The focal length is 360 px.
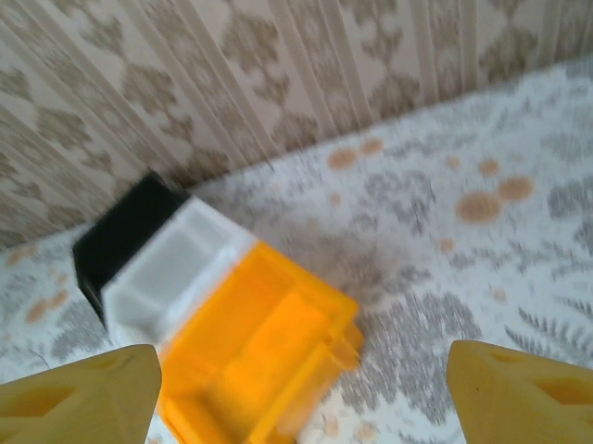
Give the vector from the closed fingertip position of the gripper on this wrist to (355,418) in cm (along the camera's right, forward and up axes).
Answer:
(4.5, 20.3, -12.7)

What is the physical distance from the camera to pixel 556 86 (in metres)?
0.414

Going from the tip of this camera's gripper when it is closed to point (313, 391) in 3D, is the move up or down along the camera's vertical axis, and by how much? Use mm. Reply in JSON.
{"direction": "down", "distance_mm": 101}

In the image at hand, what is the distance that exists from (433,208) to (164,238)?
11.58 inches

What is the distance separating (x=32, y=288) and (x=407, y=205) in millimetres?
584

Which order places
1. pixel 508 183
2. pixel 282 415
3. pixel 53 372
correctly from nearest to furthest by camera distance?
pixel 53 372
pixel 282 415
pixel 508 183

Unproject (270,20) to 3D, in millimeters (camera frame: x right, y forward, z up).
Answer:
(-32, 393, 220)

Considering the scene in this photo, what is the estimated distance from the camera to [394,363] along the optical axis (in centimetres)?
31.0

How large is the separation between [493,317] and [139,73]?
45.6 centimetres

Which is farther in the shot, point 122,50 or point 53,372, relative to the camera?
point 122,50

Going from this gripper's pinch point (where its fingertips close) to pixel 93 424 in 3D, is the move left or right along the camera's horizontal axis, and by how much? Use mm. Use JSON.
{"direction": "left", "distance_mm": 39}

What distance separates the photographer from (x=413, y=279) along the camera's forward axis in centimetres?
34.6

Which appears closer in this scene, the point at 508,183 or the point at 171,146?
the point at 508,183

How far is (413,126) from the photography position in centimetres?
46.3

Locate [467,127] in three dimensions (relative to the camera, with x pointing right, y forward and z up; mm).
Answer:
(201, 430, 113)

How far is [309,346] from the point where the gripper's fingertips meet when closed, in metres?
0.265

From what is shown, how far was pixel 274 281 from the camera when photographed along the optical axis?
1.190ft

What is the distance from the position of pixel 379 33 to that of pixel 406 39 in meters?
0.034

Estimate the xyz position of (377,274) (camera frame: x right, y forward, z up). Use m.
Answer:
(0.079, 0.364, -0.053)

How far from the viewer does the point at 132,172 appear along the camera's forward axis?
548 millimetres

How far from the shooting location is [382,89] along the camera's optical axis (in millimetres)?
467

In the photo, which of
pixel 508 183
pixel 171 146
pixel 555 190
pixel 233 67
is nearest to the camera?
pixel 555 190

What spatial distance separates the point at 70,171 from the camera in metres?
0.538

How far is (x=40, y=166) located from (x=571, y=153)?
0.675 meters

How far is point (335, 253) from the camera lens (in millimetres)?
396

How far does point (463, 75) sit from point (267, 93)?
9.95 inches
